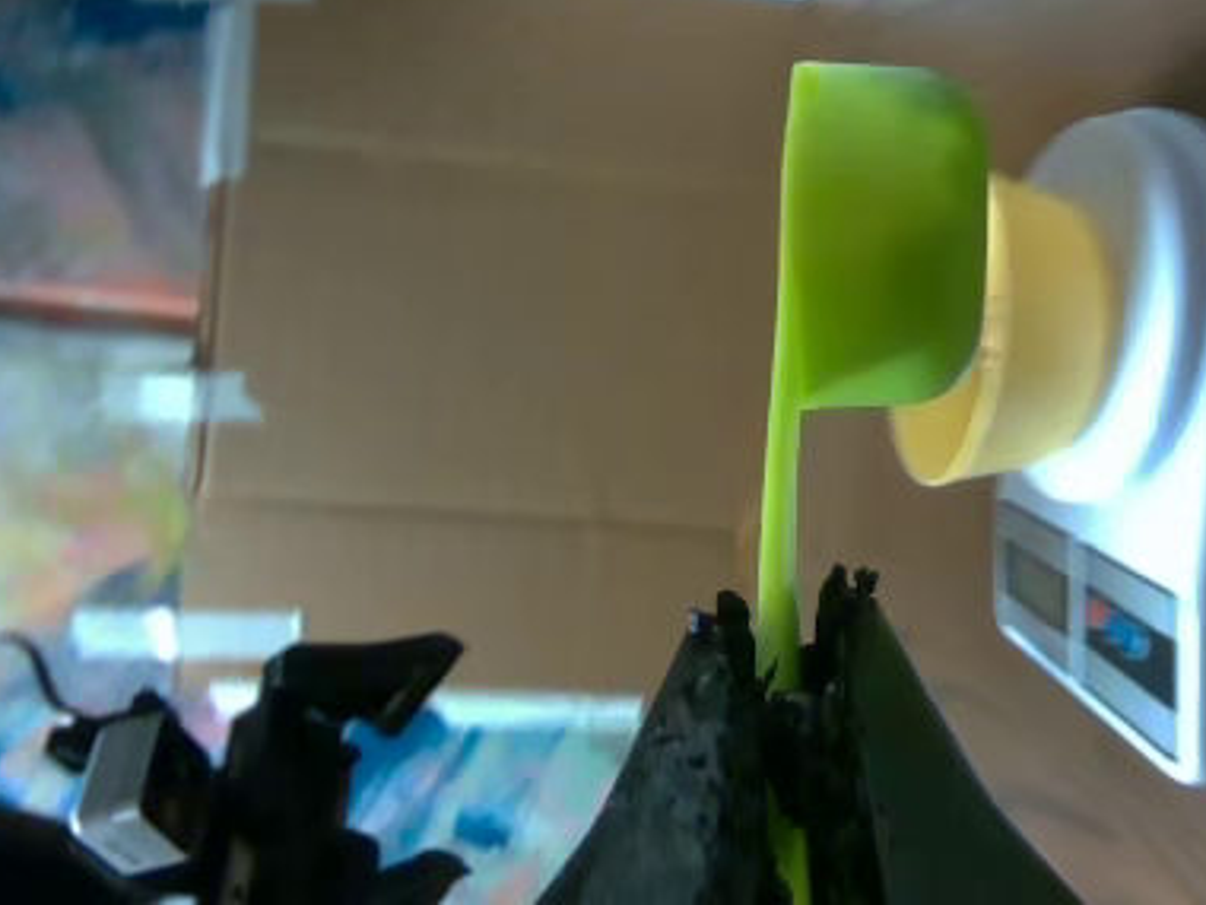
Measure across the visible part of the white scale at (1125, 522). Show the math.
Physical size ≈ 21.6 cm
Edges: (1104, 720), (1166, 113)
Apparent size = √((1166 − 1104)² + (720 − 113)²) = 610 px
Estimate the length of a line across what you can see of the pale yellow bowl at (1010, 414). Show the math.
Physical size ≈ 10.0 cm
Edges: (963, 476), (1080, 212)
Apparent size = √((1080 − 963)² + (476 − 212)²) = 289 px
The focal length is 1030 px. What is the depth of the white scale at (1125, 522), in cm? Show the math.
Depth = focal length × physical size / apparent size = 1030 × 21.6 / 610 = 36.5 cm
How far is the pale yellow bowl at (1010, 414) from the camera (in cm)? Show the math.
Depth = focal length × physical size / apparent size = 1030 × 10.0 / 289 = 35.6 cm
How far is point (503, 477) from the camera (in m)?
1.128
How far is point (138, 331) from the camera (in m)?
1.075
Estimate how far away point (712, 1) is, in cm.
112.8
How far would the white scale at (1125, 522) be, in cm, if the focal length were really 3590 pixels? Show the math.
Depth = focal length × physical size / apparent size = 3590 × 21.6 / 610 = 127.1 cm
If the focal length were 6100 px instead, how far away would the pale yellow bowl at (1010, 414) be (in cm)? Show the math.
Depth = focal length × physical size / apparent size = 6100 × 10.0 / 289 = 211.1 cm
